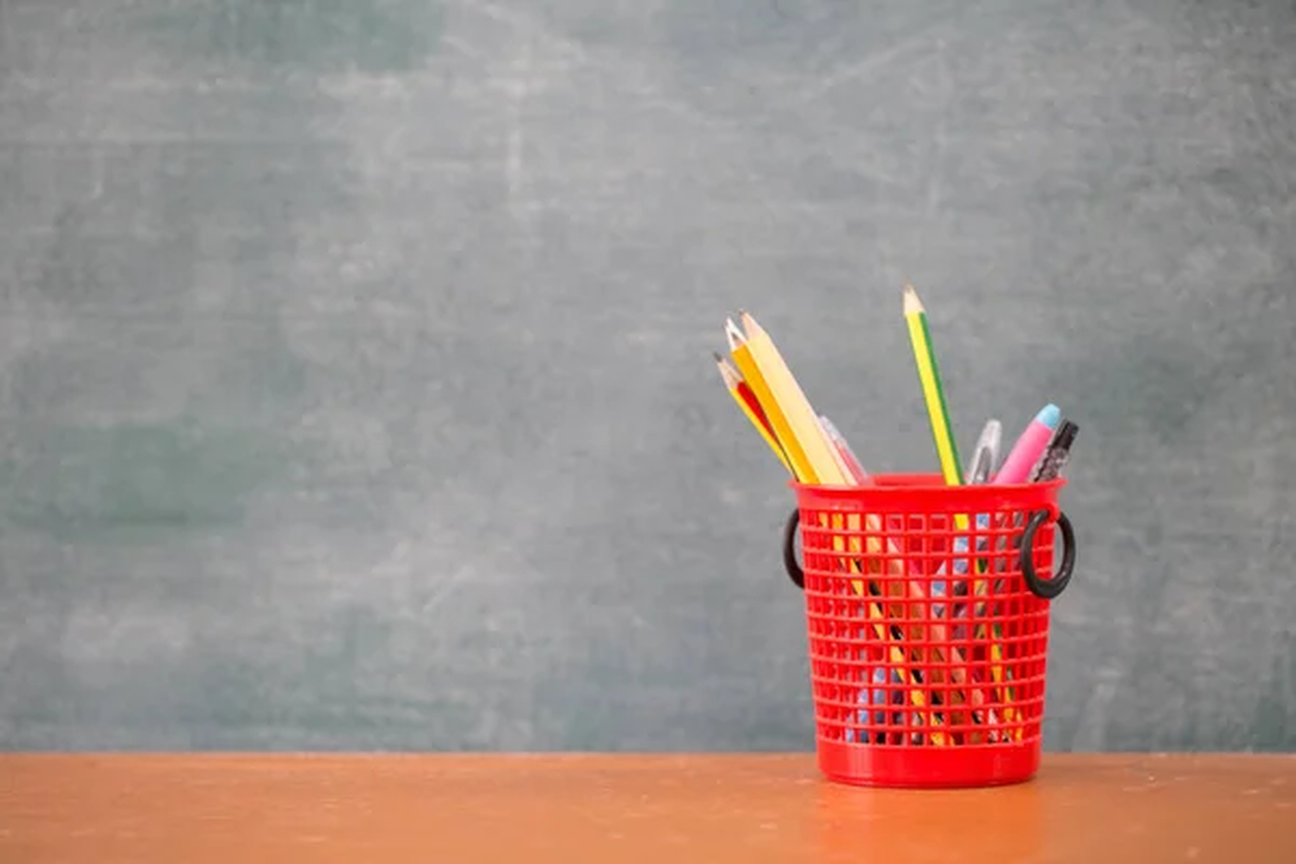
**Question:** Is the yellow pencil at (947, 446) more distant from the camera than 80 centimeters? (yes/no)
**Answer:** yes

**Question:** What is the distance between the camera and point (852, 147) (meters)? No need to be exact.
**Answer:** 1.17 meters or so.

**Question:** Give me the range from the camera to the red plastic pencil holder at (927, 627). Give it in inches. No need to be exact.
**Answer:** The red plastic pencil holder at (927, 627) sits about 41 inches away.

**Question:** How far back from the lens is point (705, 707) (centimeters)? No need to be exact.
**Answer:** 116 centimeters, roughly.

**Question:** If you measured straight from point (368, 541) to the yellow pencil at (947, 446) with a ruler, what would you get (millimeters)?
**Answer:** 260 millimeters or so.

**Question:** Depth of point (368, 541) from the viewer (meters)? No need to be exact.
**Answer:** 1.18 meters from the camera.

